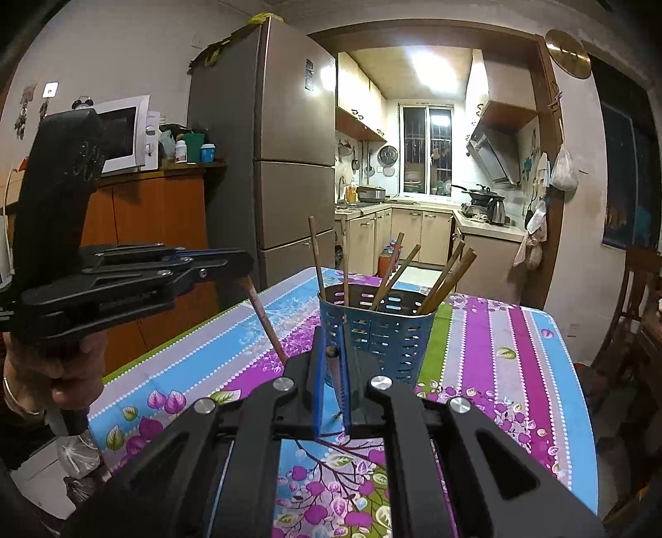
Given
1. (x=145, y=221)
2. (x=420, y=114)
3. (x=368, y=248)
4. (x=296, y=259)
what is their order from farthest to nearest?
1. (x=420, y=114)
2. (x=368, y=248)
3. (x=296, y=259)
4. (x=145, y=221)

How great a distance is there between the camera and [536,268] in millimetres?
1203

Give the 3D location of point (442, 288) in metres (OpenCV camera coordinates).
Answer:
(0.129, 0.017, 0.280)

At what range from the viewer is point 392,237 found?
3.13 m

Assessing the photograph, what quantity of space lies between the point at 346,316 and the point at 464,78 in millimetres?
3017

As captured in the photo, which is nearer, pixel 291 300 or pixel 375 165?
pixel 291 300

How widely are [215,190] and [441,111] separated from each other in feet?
10.90

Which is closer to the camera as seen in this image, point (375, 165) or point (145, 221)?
point (145, 221)

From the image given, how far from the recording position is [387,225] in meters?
2.93

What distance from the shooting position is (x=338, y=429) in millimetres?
281

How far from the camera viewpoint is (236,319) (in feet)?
1.75

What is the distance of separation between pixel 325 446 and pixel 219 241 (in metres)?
1.07

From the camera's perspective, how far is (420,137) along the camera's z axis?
3079 mm

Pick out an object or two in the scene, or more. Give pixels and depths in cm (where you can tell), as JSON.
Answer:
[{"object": "table", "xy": [497, 352], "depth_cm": 40.1}, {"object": "fridge", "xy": [281, 166], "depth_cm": 95.5}, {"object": "orange cabinet", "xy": [166, 215], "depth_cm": 78.2}, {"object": "blue perforated utensil holder", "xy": [379, 331], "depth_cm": 29.9}, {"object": "microwave", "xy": [124, 133]}]

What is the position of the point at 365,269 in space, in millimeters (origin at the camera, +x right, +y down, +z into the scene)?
(314, -40, 2384)

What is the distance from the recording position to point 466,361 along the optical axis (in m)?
0.39

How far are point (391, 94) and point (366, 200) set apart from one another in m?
1.60

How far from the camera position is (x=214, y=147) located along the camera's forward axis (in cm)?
87.0
